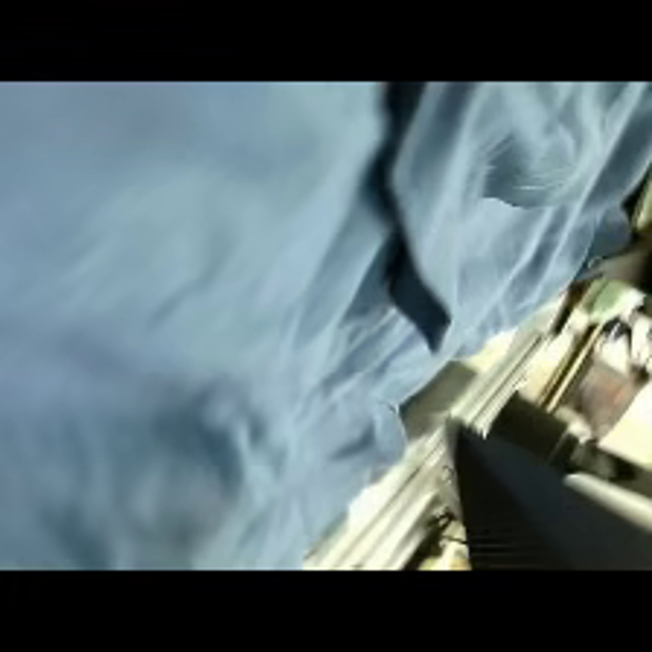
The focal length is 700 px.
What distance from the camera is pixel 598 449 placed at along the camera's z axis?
0.781 meters
